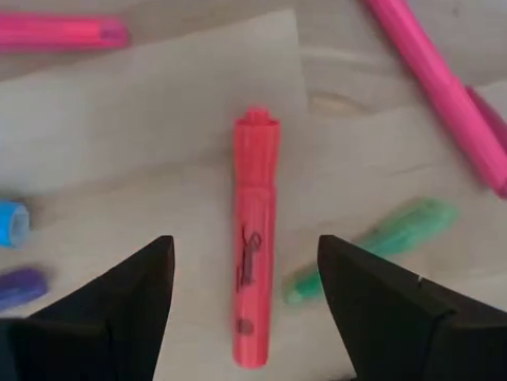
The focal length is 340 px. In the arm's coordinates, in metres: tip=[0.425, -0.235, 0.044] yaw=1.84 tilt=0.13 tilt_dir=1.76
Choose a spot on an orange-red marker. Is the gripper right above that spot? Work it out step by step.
Orange-red marker: pixel (254, 238)
Where the gripper would land: (231, 209)
Error right in the picture ≈ 0.008 m
Error up in the picture ≈ -0.011 m
Picture right, in the arm's axes = (cos(yaw), sin(yaw)) = (cos(1.84), sin(1.84)) = (-0.266, 0.964)
Picture up, in the arm's axes = (-sin(yaw), cos(yaw)) = (-0.964, -0.266)
Move = error right × picture right + error up × picture up = 0.008 × (-0.266, 0.964) + (-0.011) × (-0.964, -0.266) = (0.008, 0.011) m
New position = tip + move = (0.425, -0.235) + (0.008, 0.011) = (0.433, -0.224) m
Length of the move = √(0.008² + 0.011²) = 0.014 m
Lined up (within 0.02 m)? 0.014 < 0.02, so yes
